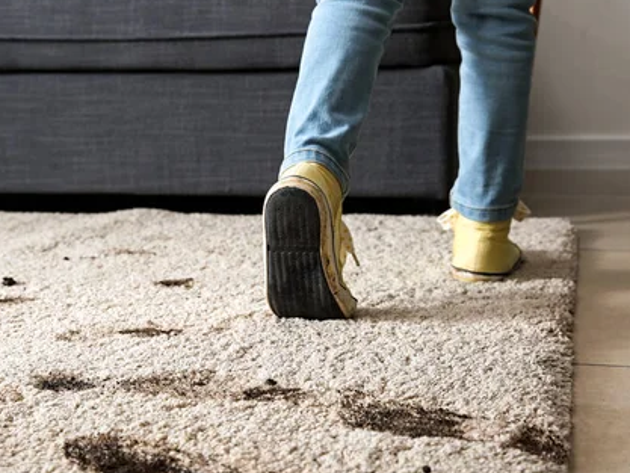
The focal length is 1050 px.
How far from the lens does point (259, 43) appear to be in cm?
183

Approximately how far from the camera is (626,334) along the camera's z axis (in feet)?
3.67

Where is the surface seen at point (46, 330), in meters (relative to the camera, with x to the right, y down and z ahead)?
(-0.28, 0.10, 1.08)

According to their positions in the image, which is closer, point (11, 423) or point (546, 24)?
point (11, 423)

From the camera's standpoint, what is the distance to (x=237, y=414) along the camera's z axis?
0.81 m

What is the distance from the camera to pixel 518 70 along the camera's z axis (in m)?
1.29

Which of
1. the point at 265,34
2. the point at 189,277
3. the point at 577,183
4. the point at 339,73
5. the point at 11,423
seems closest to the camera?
the point at 11,423

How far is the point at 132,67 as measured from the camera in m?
1.88

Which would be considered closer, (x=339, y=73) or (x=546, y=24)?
(x=339, y=73)

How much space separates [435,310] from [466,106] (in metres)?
0.30

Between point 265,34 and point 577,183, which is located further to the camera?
point 577,183

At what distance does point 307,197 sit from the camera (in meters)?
1.03

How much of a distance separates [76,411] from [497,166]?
0.68m

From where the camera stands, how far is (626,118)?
262 centimetres

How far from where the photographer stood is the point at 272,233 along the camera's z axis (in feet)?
3.43

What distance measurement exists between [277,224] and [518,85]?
1.38ft

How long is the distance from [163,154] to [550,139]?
114cm

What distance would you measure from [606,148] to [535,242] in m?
1.11

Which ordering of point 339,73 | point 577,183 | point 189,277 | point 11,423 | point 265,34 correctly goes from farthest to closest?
point 577,183
point 265,34
point 189,277
point 339,73
point 11,423

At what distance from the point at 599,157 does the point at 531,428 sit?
76.4 inches

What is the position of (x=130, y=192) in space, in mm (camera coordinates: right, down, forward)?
(-341, -81, 1938)

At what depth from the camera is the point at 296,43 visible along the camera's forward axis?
182 centimetres

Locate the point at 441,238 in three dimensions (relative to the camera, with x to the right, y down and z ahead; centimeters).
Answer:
(20, 0, 163)
